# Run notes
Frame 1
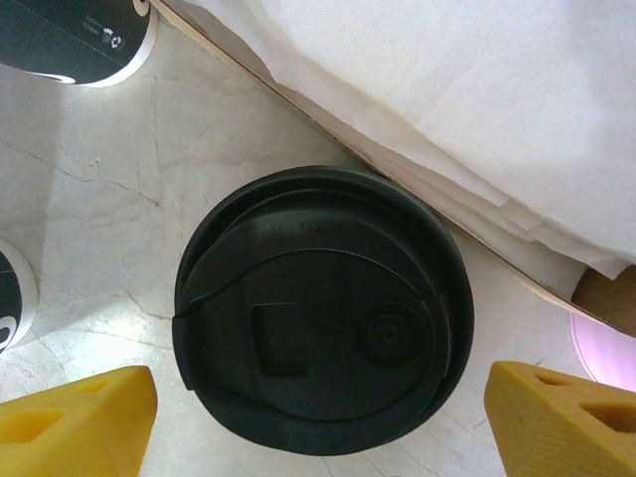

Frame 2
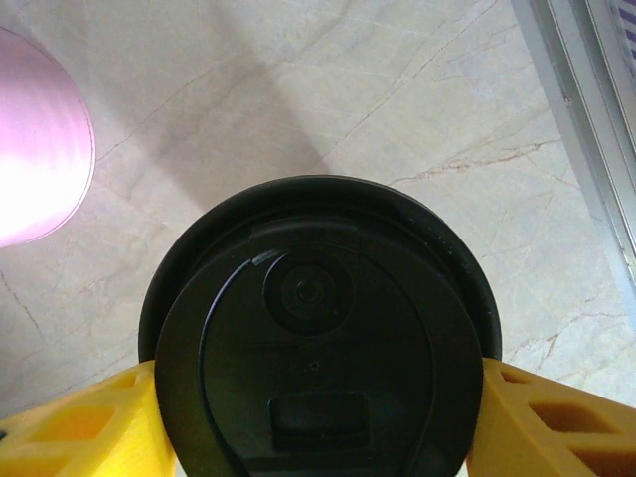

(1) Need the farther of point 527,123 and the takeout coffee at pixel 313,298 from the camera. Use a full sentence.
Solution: For point 527,123 versus the takeout coffee at pixel 313,298, the deeper object is point 527,123.
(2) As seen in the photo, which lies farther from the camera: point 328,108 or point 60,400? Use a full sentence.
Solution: Of the pair point 328,108 and point 60,400, the one farther out is point 328,108.
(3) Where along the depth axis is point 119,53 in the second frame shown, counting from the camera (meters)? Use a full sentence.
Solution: Point 119,53 in the second frame shown lies at roughly 0.186 m from the camera.
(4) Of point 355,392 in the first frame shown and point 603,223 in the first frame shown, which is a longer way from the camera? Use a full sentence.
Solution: Of point 355,392 in the first frame shown and point 603,223 in the first frame shown, the more distant from the viewpoint is point 603,223 in the first frame shown.
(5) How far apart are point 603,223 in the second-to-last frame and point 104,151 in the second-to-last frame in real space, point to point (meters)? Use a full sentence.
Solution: In the real scene, point 603,223 in the second-to-last frame and point 104,151 in the second-to-last frame are separated by 0.206 m, point to point.
